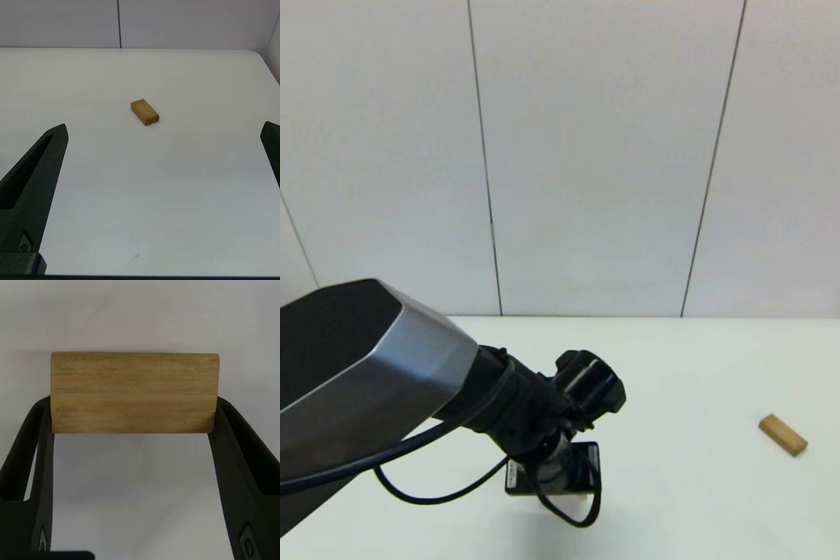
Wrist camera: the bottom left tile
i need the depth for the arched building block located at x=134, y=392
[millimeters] Approximately 113 mm.
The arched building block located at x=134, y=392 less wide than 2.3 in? Yes.
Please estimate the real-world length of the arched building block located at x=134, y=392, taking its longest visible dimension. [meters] Approximately 0.062 m.
